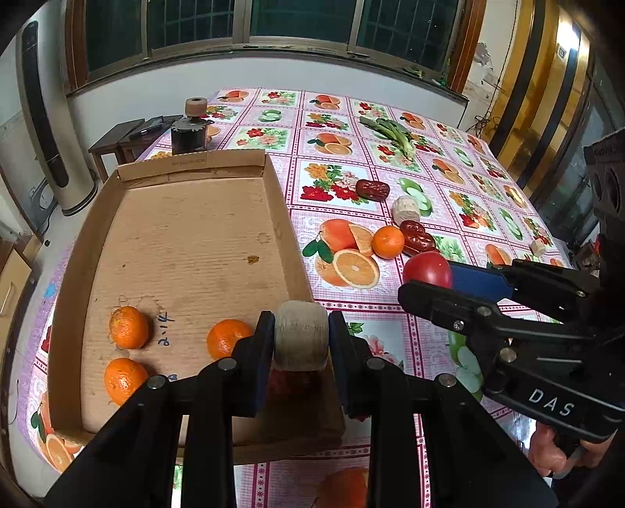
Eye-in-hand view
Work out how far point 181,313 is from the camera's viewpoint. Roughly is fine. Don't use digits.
one hundred seventy-two millimetres
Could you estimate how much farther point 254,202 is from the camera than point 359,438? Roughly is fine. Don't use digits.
one hundred thirty-seven millimetres
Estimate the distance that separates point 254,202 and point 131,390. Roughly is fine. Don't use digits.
two hundred twenty-seven millimetres
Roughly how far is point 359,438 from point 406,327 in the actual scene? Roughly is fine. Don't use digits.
one hundred five millimetres
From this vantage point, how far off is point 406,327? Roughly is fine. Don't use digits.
one hundred ninety-five millimetres
